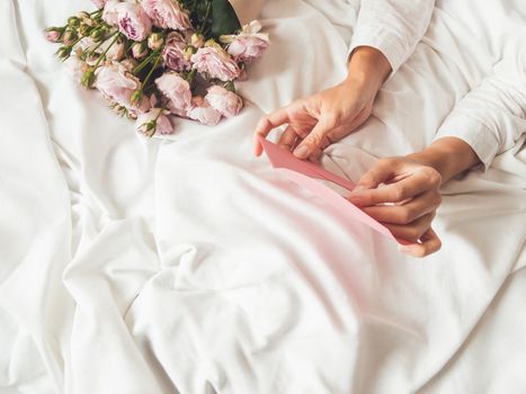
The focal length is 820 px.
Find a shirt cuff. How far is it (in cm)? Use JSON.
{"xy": [471, 136], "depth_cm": 89.4}
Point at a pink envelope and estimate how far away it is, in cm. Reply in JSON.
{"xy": [318, 188], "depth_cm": 75.5}
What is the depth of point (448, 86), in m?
0.96
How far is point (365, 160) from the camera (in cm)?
88.1
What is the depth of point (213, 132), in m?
0.90
